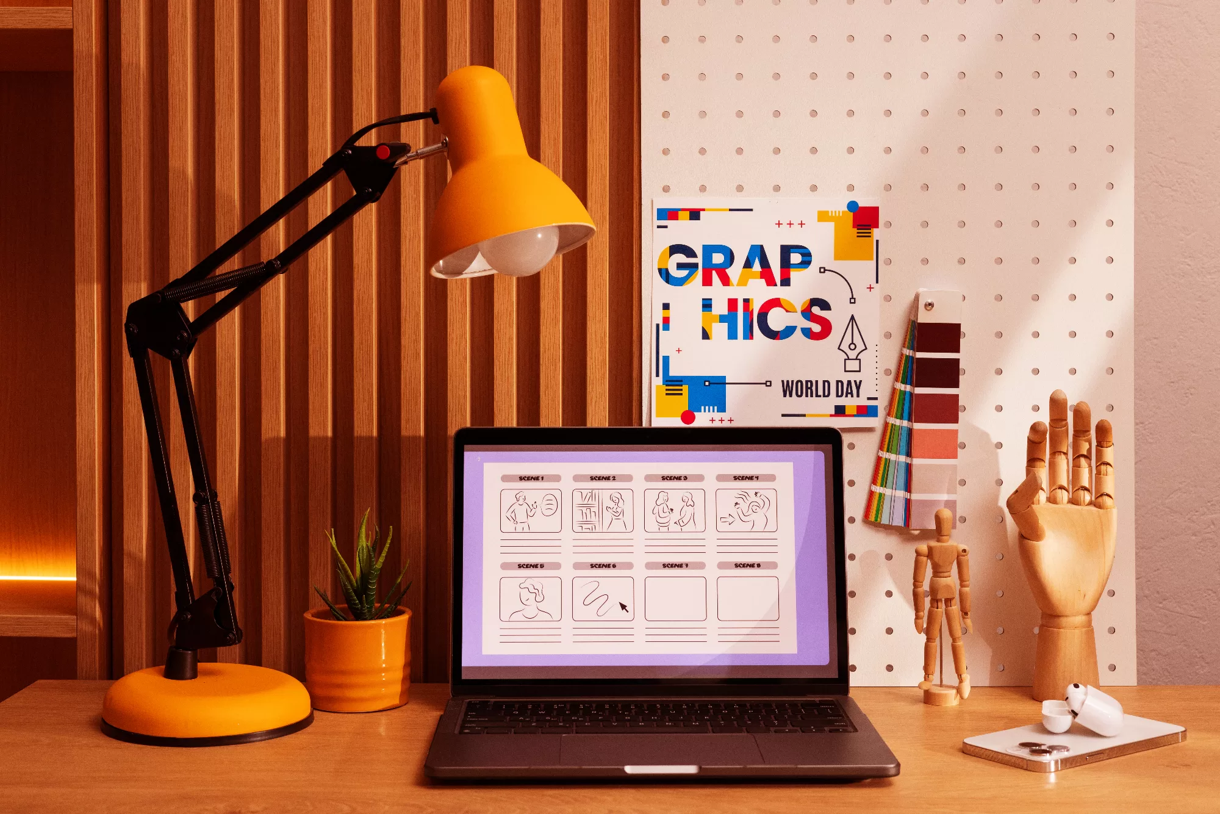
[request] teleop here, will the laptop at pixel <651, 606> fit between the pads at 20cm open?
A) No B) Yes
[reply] A
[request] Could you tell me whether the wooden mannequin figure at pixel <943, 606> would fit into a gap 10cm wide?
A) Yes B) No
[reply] A
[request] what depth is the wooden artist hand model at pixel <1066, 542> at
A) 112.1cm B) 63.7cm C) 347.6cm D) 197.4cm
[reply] A
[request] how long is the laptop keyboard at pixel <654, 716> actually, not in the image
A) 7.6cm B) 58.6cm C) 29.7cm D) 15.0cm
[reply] C
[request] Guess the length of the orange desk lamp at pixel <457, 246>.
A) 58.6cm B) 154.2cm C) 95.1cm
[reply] A
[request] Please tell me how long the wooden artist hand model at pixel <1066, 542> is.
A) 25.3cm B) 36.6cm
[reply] A
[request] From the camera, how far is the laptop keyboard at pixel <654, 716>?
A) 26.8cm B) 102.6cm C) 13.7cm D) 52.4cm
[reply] B
